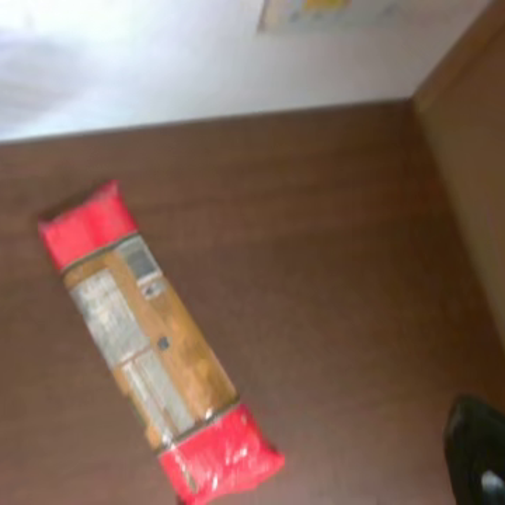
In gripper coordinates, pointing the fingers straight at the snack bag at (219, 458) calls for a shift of 4mm right and 245mm down.
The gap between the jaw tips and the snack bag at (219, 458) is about 318mm.
